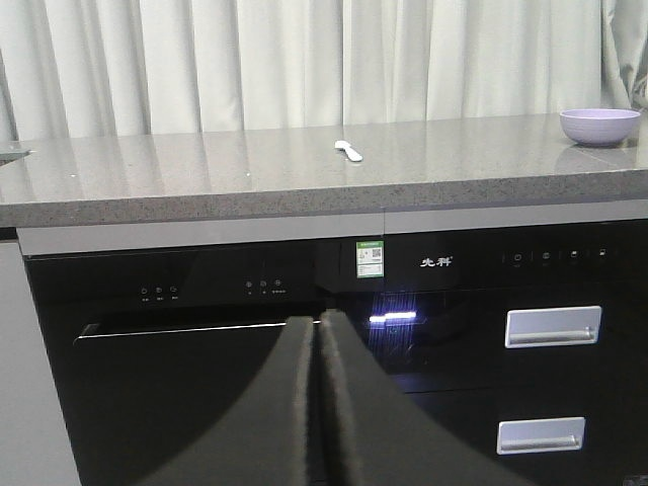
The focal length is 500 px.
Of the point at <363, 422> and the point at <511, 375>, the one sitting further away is the point at <511, 375>.
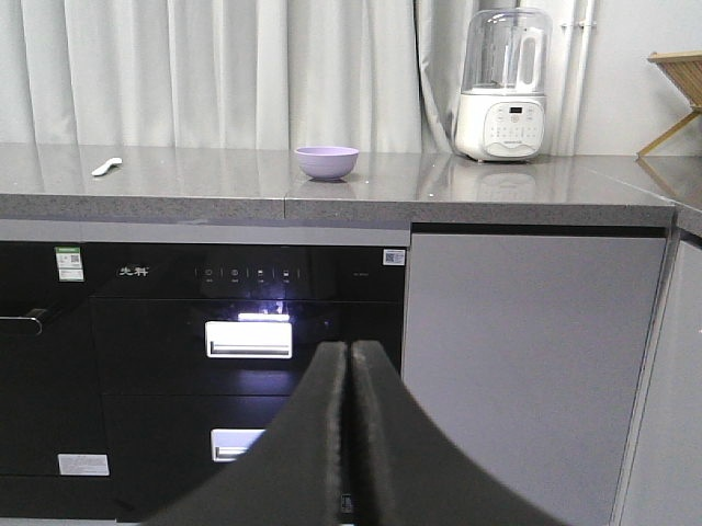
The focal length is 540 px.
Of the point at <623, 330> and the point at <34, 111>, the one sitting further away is the point at <34, 111>.
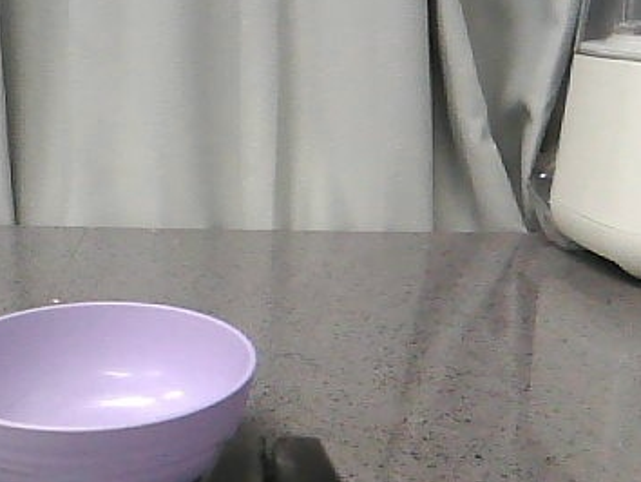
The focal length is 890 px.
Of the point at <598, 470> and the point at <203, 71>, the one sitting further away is the point at <203, 71>.
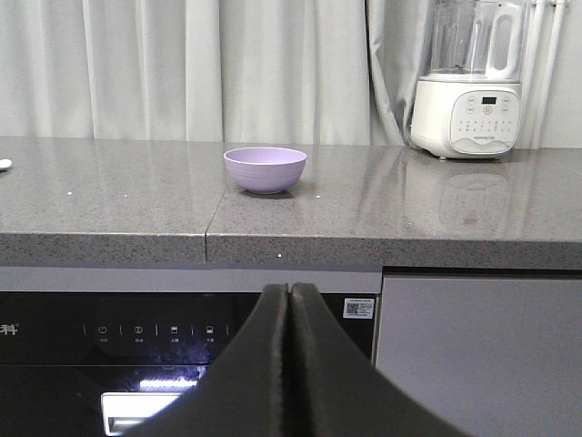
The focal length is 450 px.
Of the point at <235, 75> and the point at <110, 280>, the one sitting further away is the point at <235, 75>.
